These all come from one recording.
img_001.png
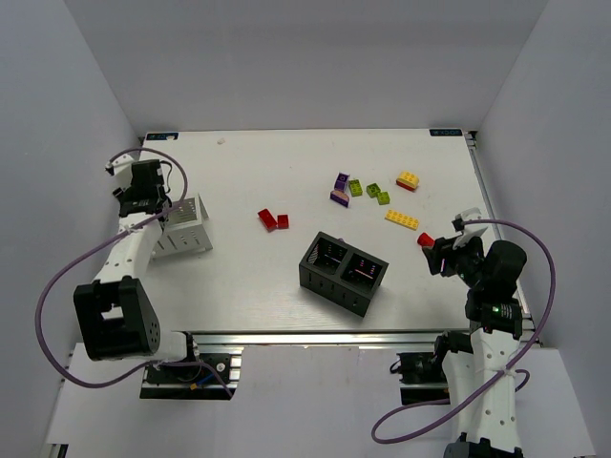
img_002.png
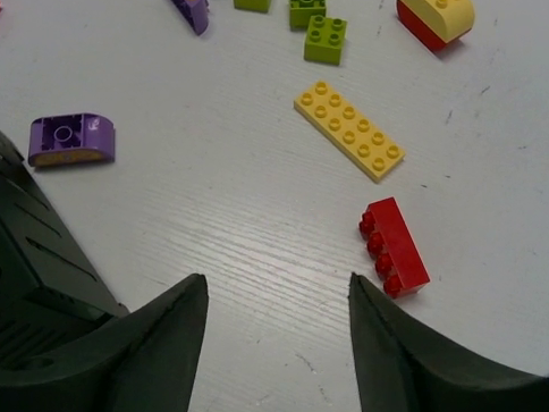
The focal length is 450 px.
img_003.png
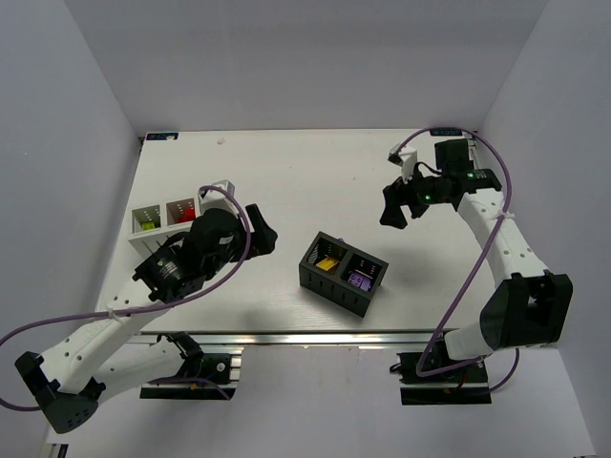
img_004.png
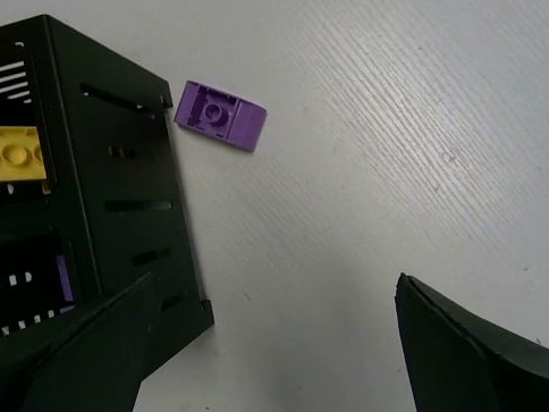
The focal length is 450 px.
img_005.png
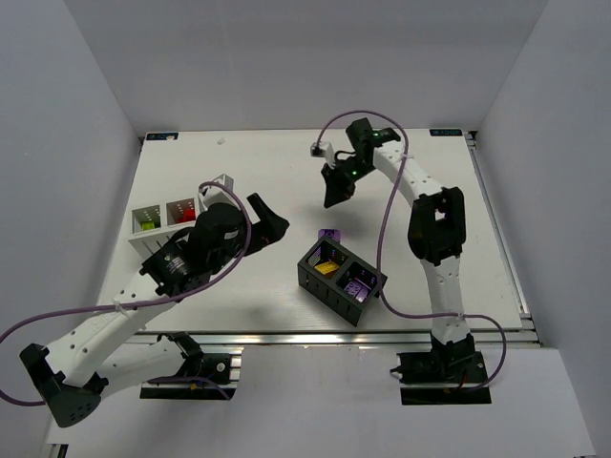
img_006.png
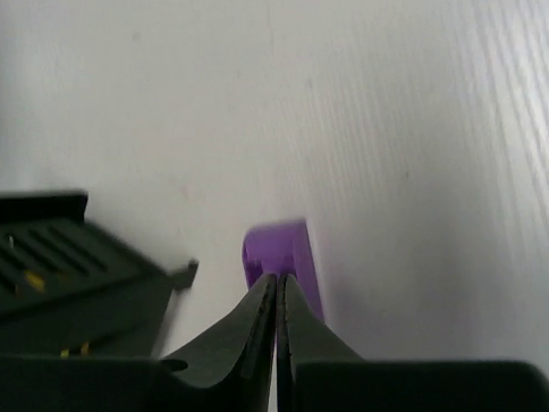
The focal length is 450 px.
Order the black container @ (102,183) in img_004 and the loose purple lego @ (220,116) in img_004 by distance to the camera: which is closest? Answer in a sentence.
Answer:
The black container is the nearer one.
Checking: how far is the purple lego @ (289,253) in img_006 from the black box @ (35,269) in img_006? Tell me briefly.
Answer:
Somewhere around 124 millimeters.
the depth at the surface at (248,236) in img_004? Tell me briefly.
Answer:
Close to 335 millimeters.
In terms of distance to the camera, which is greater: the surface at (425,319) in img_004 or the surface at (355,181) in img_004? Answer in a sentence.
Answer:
The surface at (355,181) in img_004 is deeper.
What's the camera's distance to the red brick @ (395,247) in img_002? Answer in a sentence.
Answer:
The camera is 291 millimeters from the red brick @ (395,247) in img_002.
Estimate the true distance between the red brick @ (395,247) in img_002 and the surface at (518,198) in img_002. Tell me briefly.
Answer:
125 millimeters or so.
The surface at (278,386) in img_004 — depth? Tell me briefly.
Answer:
Close to 332 millimeters.
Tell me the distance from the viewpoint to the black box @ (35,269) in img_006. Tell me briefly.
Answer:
Looks like 219 millimeters.
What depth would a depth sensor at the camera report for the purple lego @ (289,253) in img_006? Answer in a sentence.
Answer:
It's about 224 millimeters away.
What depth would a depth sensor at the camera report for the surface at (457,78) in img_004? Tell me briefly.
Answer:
Close to 303 millimeters.
